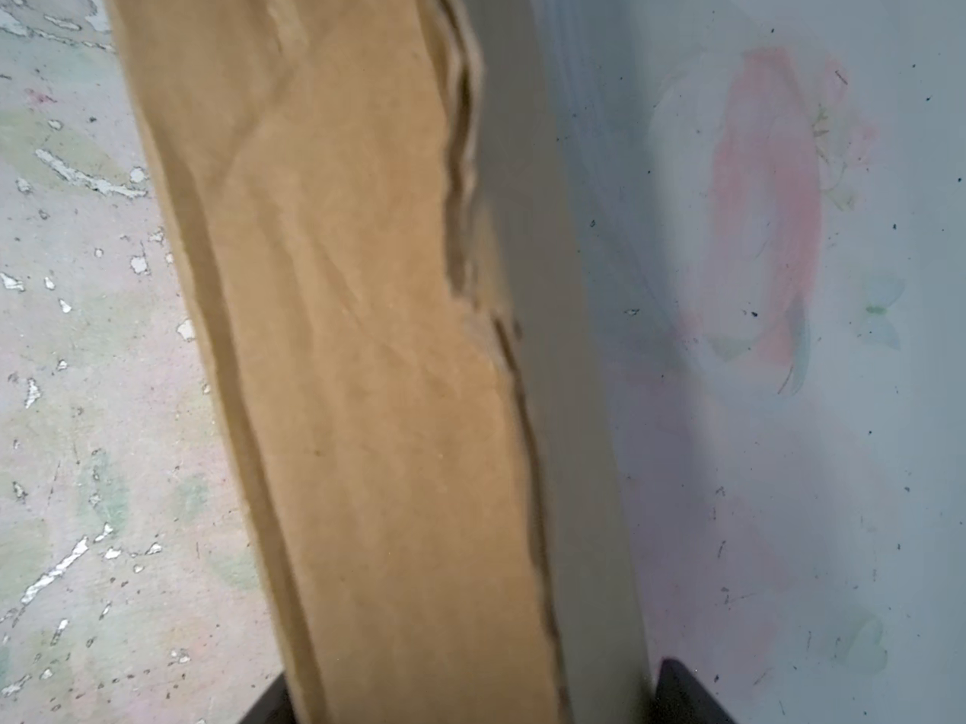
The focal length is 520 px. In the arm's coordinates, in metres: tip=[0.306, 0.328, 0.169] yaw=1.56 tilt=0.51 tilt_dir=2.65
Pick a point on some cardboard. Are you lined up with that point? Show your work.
Cardboard: at (330, 56)
Spot straight below the gripper: (383, 502)
Offset right in the picture ≈ -0.023 m
Offset up in the picture ≈ 0.091 m
Picture right, in the arm's axes = (cos(yaw), sin(yaw)) = (cos(1.56), sin(1.56)) = (0.011, 1.000)
Picture up, in the arm's axes = (-sin(yaw), cos(yaw)) = (-1.000, 0.011)
Move = offset right * picture right + offset up * picture up = -0.023 * (0.011, 1.000) + 0.091 * (-1.000, 0.011) = (-0.091, -0.022) m
New position = tip + move = (0.306, 0.328) + (-0.091, -0.022) = (0.215, 0.306) m
Length of the move = sqrt((-0.091)^2 + (-0.022)^2) = 0.094 m
Lined up (within 0.02 m)? 0.094 >= 0.02, so no
